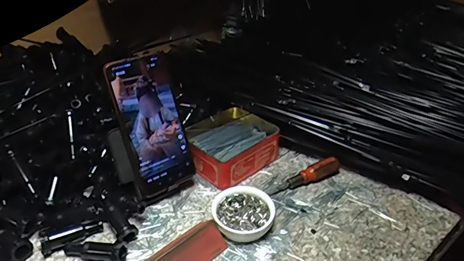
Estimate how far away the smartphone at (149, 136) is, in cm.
45.7
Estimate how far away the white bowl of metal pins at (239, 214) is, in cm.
44.1
